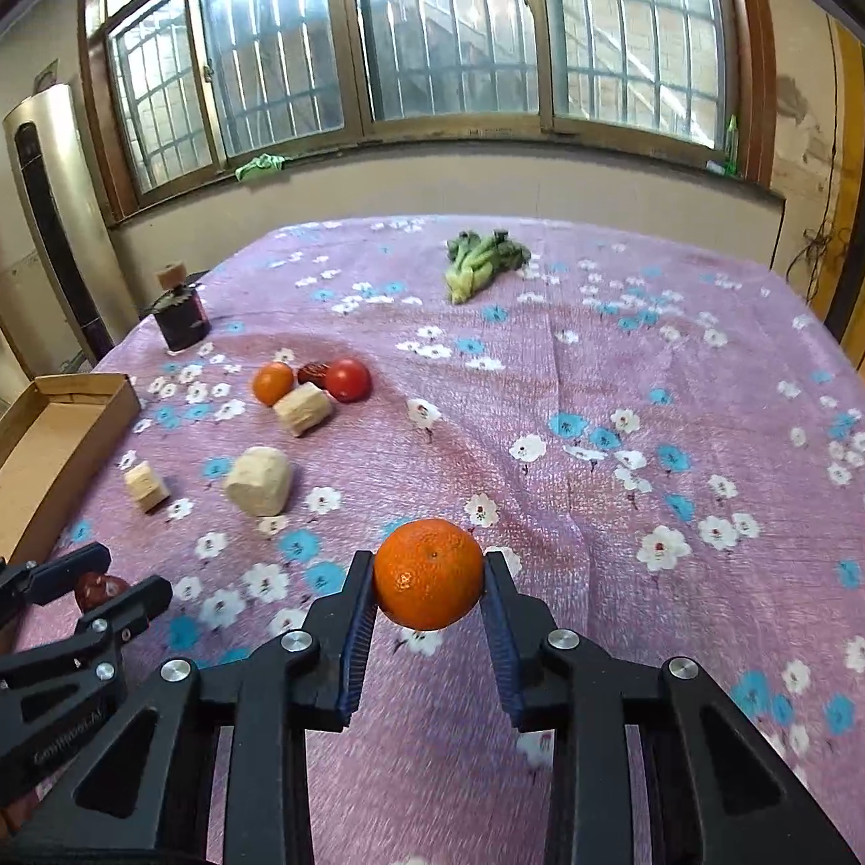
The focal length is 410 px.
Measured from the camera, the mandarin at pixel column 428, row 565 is 0.104m away.
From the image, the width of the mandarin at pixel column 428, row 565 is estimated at 0.030m.
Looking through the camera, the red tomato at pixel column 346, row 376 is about 0.266m away.
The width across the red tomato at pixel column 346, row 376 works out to 0.031m.
